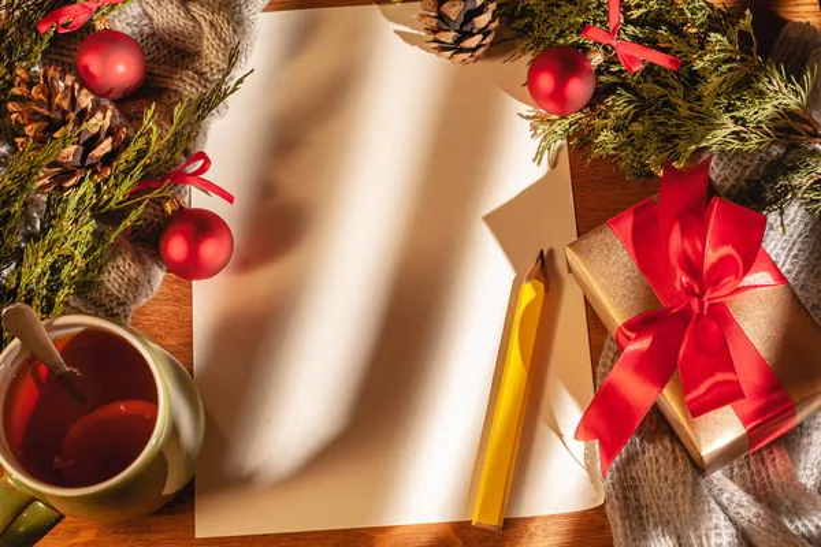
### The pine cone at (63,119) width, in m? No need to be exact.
0.05

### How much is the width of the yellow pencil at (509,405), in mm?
14

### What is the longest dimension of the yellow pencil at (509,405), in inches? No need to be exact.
6

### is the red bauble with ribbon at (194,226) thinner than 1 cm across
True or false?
False

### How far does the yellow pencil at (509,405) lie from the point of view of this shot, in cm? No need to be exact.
66

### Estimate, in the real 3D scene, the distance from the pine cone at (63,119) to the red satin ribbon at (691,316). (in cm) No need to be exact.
33

